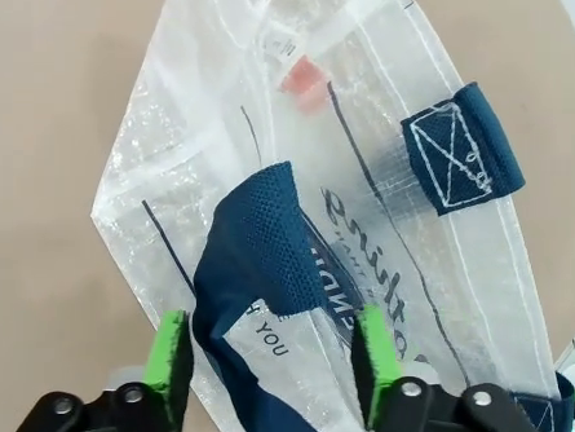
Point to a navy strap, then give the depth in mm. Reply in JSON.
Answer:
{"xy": [256, 248], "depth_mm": 142}

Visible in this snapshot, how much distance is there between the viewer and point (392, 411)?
0.322ft

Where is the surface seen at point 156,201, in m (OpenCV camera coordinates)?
(-0.089, -0.010, 0.312)

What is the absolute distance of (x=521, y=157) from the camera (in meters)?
0.456

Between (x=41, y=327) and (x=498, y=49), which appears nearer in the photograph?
(x=41, y=327)

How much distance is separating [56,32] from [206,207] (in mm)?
172

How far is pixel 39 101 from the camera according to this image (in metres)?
0.291

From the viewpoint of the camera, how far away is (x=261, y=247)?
140mm

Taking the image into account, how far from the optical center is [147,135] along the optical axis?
0.308m

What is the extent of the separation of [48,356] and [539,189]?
49.2 cm

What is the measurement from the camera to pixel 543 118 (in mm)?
478

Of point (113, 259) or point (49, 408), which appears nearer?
point (49, 408)

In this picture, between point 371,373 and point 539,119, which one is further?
point 539,119

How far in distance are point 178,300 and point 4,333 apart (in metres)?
0.126

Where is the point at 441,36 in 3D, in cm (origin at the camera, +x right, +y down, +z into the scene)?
(15.3, -17.8, 42.7)

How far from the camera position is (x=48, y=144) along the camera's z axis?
0.292m

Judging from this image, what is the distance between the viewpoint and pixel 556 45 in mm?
506
